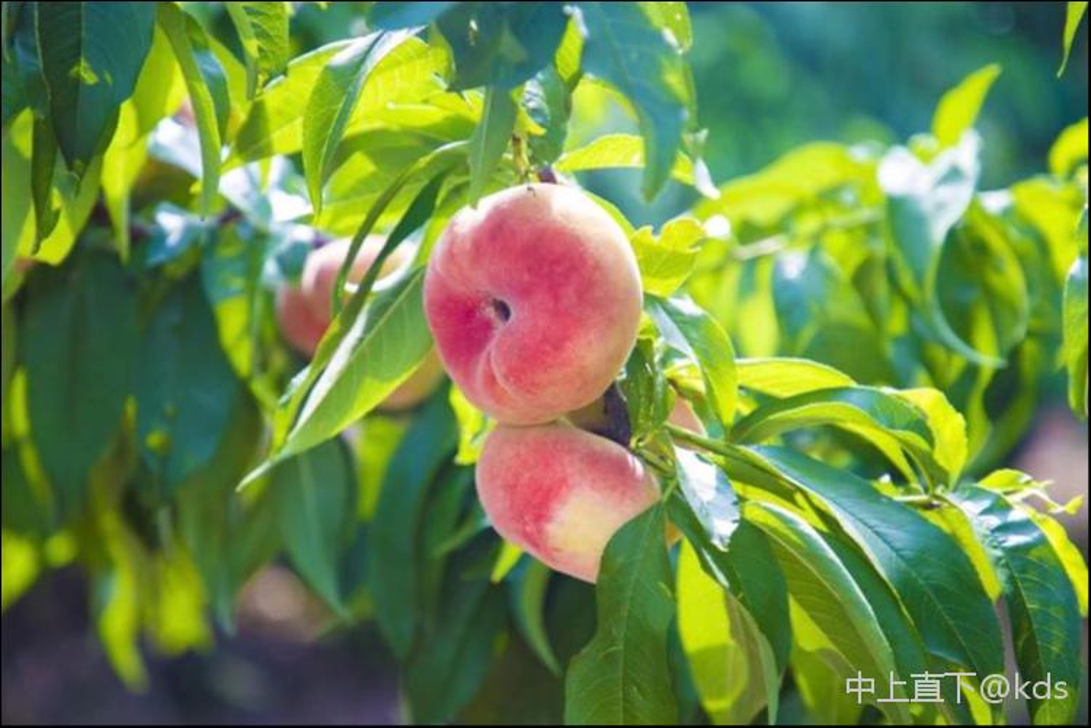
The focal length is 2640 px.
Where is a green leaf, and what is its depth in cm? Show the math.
Pixel: (374, 316)
Edges: (243, 485), (453, 144)
Size in pixels = √((453 − 243)² + (485 − 144)²) = 400 px
Real size ≈ 11.9 cm
Depth = focal length × real size ÷ size in pixels = 2640 × 11.9 ÷ 400 = 78.5 cm
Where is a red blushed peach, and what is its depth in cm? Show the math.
Pixel: (533, 302)
Edges: (524, 424), (541, 185)
Size in pixels = √((541 − 524)² + (424 − 185)²) = 240 px
Real size ≈ 6.6 cm
Depth = focal length × real size ÷ size in pixels = 2640 × 6.6 ÷ 240 = 72.6 cm
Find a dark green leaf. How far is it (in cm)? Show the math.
Pixel: (406, 523)
Edges: (394, 654), (435, 395)
Size in pixels = √((435 − 394)² + (654 − 395)²) = 262 px
Real size ≈ 10.3 cm
Depth = focal length × real size ÷ size in pixels = 2640 × 10.3 ÷ 262 = 103.8 cm
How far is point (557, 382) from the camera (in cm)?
72.9
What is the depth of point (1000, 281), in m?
1.03
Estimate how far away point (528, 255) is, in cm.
72.5
